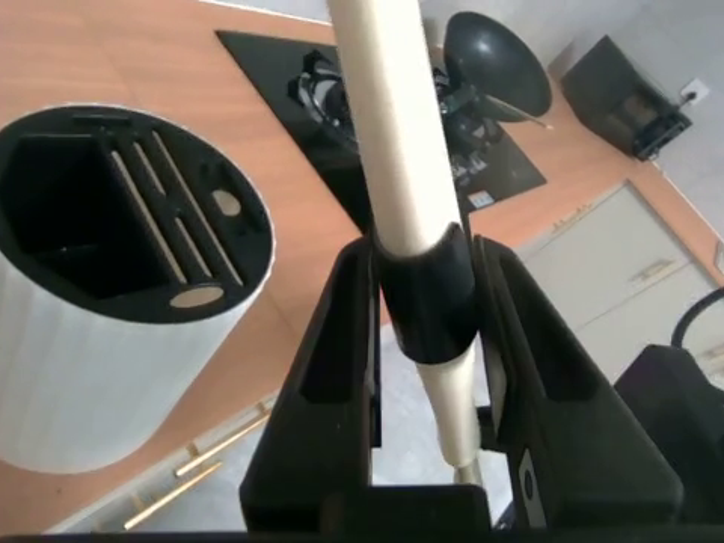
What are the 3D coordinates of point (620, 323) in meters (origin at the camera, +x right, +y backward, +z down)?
(0.808, -1.481, 0.162)

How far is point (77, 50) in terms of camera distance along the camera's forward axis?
0.51 meters

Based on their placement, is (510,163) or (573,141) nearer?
(510,163)

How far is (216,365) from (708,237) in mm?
1625

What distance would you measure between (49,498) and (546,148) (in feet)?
3.73

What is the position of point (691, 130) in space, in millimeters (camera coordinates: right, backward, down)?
(1016, -1449, -435)

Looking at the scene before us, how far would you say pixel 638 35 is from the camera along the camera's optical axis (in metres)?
1.48

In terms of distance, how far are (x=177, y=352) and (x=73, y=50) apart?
431mm

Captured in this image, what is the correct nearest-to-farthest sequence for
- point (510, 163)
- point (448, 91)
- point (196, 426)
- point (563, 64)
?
point (196, 426) → point (448, 91) → point (510, 163) → point (563, 64)

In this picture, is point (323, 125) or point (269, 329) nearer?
point (269, 329)

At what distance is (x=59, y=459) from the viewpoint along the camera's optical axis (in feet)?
0.95

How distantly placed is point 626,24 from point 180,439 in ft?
5.71

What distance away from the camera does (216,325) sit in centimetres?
22.5

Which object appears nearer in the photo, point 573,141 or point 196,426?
point 196,426

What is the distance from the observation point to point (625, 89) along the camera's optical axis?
1367 millimetres

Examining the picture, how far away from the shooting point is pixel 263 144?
594 millimetres

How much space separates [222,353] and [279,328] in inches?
2.51

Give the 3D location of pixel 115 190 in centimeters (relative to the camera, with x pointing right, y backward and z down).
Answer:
(-11.4, -23.5, -3.7)

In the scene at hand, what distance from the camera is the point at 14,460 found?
29.4 centimetres

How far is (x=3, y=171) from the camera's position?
0.21m

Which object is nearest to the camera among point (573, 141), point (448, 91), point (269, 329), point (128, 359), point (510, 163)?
point (128, 359)

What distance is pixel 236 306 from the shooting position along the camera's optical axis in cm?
22.7

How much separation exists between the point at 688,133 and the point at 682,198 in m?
0.20
